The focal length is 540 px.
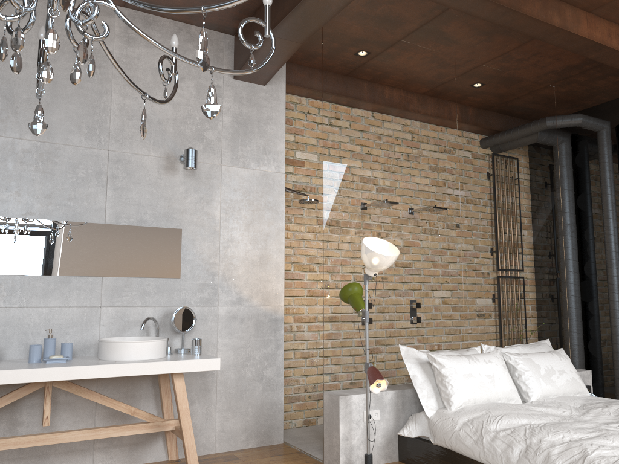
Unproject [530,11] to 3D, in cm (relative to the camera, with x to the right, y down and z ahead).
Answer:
(156, -156, 379)

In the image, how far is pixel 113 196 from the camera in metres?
3.89

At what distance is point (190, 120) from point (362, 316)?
204 cm

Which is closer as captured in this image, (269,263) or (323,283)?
(323,283)

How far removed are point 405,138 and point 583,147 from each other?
9.69ft

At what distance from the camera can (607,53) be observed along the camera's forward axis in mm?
4358

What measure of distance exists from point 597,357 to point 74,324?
5355 millimetres

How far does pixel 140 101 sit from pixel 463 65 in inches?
114

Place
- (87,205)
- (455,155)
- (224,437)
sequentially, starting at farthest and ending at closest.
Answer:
(455,155)
(224,437)
(87,205)

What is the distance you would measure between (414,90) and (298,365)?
2674 millimetres

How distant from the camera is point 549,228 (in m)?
5.30

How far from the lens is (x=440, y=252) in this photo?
455cm

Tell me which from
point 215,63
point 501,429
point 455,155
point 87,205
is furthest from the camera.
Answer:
point 455,155

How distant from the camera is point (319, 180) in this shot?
17.3ft

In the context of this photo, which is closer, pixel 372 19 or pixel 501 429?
pixel 501 429

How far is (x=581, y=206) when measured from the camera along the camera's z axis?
20.4ft

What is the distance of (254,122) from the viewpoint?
4521 mm

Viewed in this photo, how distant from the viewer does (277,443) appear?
4308mm

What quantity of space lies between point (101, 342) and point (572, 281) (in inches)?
196

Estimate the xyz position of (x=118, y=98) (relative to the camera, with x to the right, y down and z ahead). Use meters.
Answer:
(-1.42, -0.99, 3.98)

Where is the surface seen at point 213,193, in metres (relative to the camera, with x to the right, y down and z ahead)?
(-0.76, -0.31, 4.27)

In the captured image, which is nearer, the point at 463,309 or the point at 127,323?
the point at 127,323

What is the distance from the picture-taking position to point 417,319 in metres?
4.35
